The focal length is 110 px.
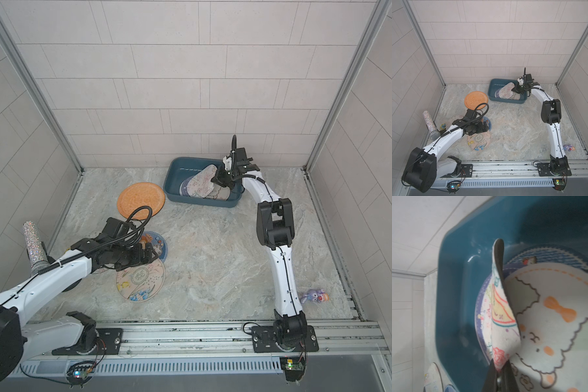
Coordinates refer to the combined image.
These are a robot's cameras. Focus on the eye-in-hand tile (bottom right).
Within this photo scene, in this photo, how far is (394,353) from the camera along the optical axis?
2.038 feet

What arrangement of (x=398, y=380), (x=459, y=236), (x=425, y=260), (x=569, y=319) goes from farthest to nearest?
(x=398, y=380) > (x=425, y=260) > (x=459, y=236) > (x=569, y=319)

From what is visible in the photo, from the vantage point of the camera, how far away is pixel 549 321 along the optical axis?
12.7 cm

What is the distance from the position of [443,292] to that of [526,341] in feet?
0.660

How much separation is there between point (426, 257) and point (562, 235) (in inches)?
16.57

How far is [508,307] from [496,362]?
0.045 metres

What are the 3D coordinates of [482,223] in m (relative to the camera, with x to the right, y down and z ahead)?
(-0.010, -0.089, 0.155)

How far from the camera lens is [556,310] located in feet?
0.401

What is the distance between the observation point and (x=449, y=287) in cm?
26.5

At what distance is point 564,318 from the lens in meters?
0.115

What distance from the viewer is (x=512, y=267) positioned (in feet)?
0.582

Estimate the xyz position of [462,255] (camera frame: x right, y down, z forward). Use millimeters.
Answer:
(-60, -80, 261)

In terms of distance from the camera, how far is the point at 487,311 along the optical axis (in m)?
0.220

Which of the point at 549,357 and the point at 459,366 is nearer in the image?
the point at 549,357

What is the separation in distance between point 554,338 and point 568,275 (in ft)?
0.231

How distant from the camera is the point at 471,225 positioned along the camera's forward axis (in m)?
0.164

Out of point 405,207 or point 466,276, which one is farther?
point 466,276
